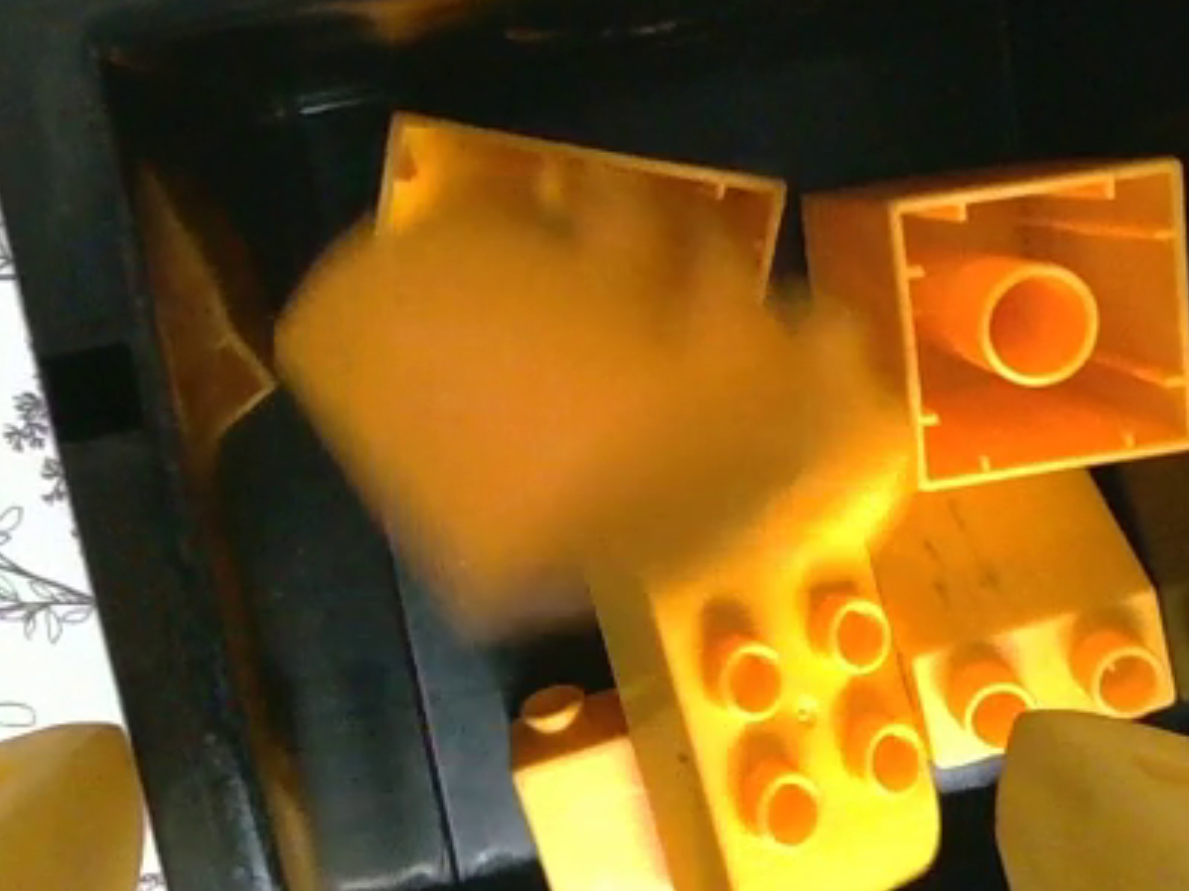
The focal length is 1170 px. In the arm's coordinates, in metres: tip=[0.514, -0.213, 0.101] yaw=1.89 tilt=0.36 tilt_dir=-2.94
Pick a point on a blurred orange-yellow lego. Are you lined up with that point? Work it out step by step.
Blurred orange-yellow lego: pixel (552, 373)
Going straight down, the gripper lands at: (541, 531)
Gap right in the picture ≈ 0.001 m
Gap up in the picture ≈ 0.027 m
Picture right, in the arm's axes = (cos(yaw), sin(yaw)) = (cos(1.89), sin(1.89)) = (-0.314, 0.949)
Picture up, in the arm's axes = (-sin(yaw), cos(yaw)) = (-0.949, -0.314)
Move = gap right · picture right + gap up · picture up = 0.001 · (-0.314, 0.949) + 0.027 · (-0.949, -0.314) = (-0.026, -0.008) m
Target = tip + move = (0.514, -0.213) + (-0.026, -0.008) = (0.488, -0.221) m
Length of the move = √((-0.026)² + (-0.008)²) = 0.027 m
Lined up (within 0.02 m)? 0.027 ≥ 0.02, so no
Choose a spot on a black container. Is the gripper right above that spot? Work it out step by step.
Black container: pixel (52, 224)
Going straight down, the gripper lands at: (541, 531)
Gap right in the picture ≈ -0.038 m
Gap up in the picture ≈ 0.044 m
Picture right, in the arm's axes = (cos(yaw), sin(yaw)) = (cos(1.89), sin(1.89)) = (-0.314, 0.949)
Picture up, in the arm's axes = (-sin(yaw), cos(yaw)) = (-0.949, -0.314)
Move = gap right · picture right + gap up · picture up = -0.038 · (-0.314, 0.949) + 0.044 · (-0.949, -0.314) = (-0.030, -0.050) m
Target = tip + move = (0.514, -0.213) + (-0.030, -0.050) = (0.484, -0.263) m
Length of the move = √((-0.030)² + (-0.050)²) = 0.058 m
Lined up (within 0.02 m)? 0.058 ≥ 0.02, so no
